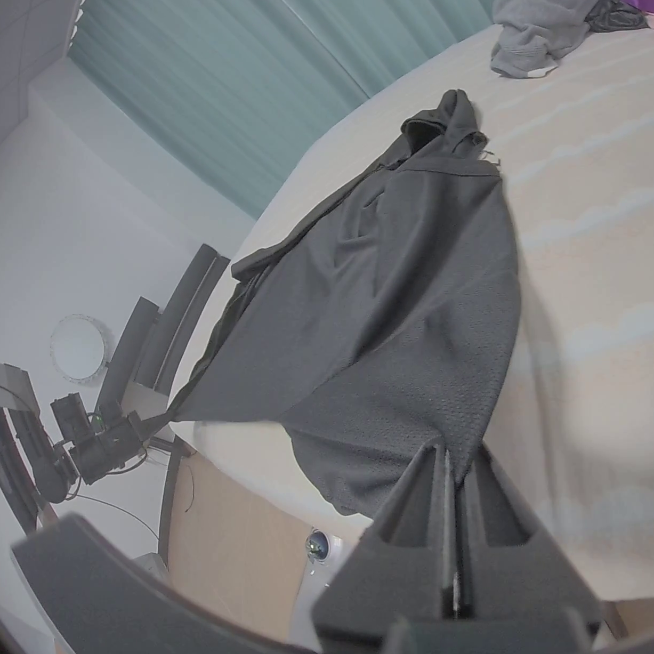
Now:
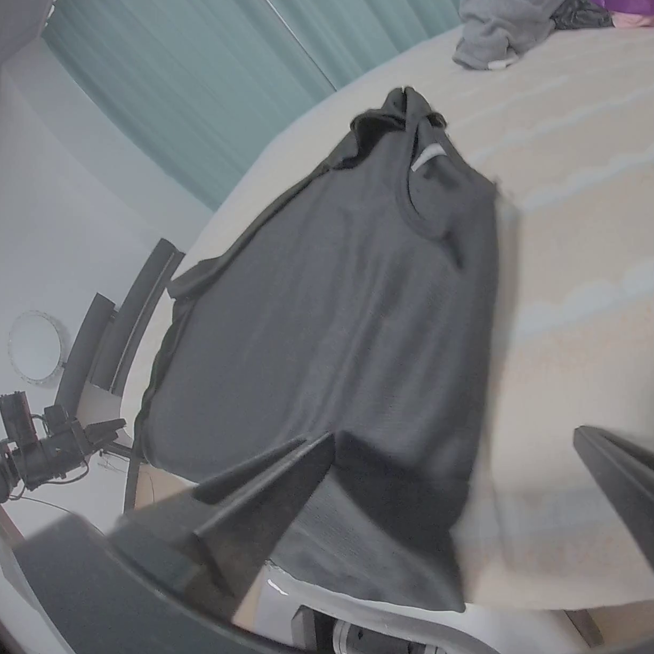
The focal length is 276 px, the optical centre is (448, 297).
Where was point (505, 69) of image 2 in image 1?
[544, 76]
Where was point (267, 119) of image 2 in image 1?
[304, 127]
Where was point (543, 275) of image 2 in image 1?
[599, 297]
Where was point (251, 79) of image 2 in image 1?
[286, 89]
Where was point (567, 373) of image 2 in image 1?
[621, 389]
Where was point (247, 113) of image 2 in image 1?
[284, 122]
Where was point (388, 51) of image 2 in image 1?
[417, 57]
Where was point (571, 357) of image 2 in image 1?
[624, 375]
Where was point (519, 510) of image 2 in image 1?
[575, 509]
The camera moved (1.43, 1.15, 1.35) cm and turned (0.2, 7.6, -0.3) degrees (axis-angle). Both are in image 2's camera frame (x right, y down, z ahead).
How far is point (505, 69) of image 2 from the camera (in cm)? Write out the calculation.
In image 1: (544, 76)
Lens distortion: too large to triangulate
Depth by eye: about 29.6 cm
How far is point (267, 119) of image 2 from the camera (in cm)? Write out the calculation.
In image 1: (304, 127)
Lens distortion: too large to triangulate
Depth by eye: about 136.1 cm
